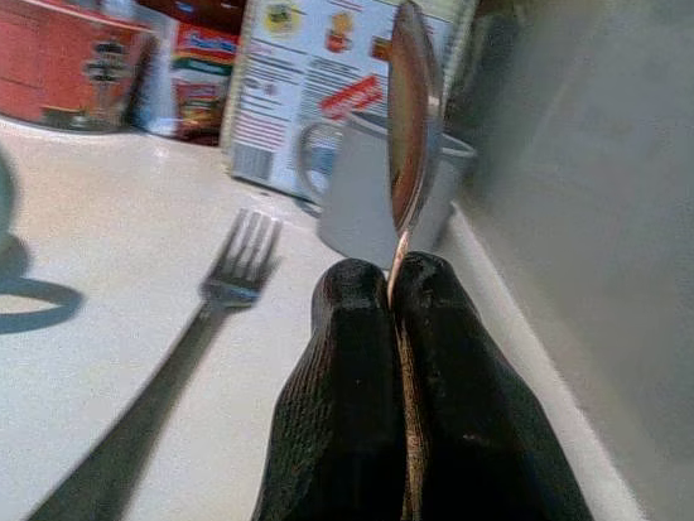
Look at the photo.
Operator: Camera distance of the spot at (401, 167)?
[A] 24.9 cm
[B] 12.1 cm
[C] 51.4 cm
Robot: [B]
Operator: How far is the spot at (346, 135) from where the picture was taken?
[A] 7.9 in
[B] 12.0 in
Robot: [B]
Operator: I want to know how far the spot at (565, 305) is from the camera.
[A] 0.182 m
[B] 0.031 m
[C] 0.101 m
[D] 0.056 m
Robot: [A]
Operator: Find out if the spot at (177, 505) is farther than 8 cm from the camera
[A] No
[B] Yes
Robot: [B]
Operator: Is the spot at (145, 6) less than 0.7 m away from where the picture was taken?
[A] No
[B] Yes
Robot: [B]
